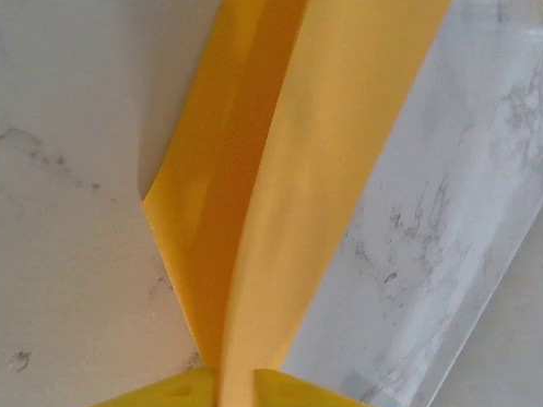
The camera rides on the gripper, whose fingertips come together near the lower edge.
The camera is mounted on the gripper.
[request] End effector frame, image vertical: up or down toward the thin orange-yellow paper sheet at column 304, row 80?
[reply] up
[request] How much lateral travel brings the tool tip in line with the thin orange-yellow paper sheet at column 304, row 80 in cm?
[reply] 1.8 right
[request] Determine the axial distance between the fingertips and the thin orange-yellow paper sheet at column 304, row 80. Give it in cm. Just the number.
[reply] 5.9
